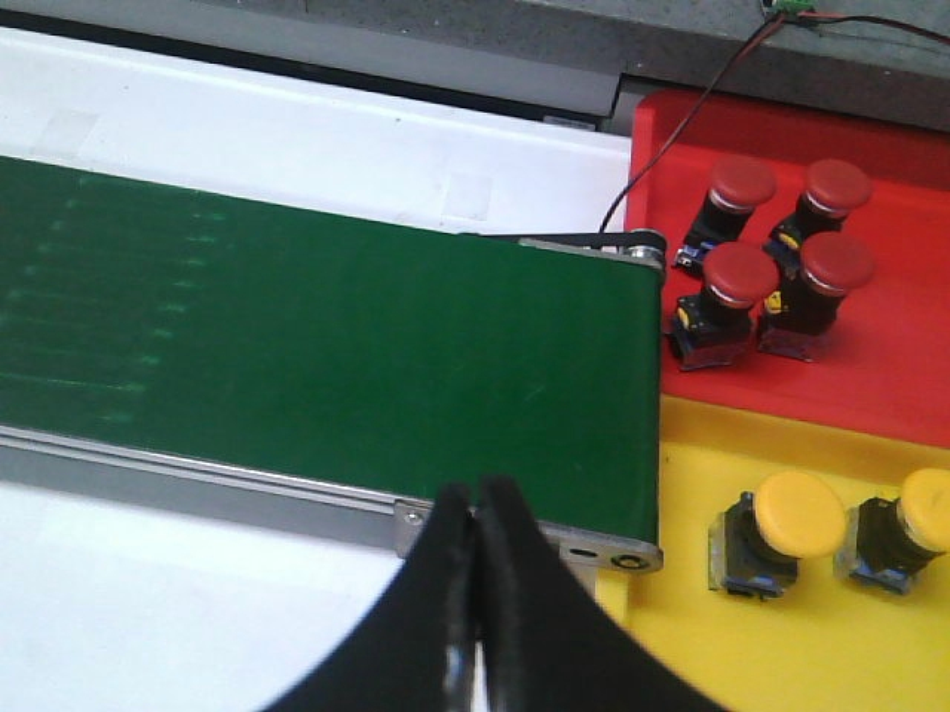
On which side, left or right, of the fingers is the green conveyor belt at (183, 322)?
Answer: Left.
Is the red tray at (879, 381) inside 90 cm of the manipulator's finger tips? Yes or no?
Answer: Yes.
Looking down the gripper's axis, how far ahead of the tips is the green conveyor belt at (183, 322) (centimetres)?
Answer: Approx. 22.4 cm.
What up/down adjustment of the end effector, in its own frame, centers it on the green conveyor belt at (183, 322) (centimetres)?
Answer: Down by 4.2 cm.
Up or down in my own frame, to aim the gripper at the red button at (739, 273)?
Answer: Down.
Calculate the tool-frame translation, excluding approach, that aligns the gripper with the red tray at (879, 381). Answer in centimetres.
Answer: Right by 23.4 cm, down by 10.4 cm.
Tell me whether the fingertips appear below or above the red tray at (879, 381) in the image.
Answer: Below.
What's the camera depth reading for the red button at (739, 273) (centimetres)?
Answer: Approx. 37.1 cm.
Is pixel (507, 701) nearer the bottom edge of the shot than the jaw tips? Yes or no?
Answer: Yes.
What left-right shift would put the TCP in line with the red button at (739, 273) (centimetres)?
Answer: Right by 13.1 cm.
